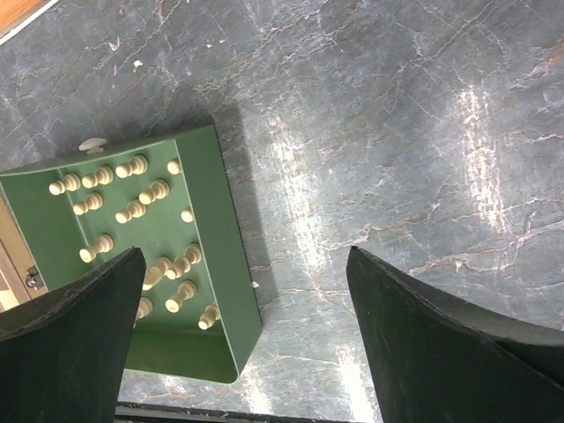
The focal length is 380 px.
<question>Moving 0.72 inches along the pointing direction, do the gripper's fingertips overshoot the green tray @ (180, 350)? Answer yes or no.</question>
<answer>No.</answer>
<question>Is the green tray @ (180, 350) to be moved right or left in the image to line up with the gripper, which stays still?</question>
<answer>Right.</answer>
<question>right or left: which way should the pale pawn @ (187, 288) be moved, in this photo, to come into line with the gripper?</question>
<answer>Right.</answer>
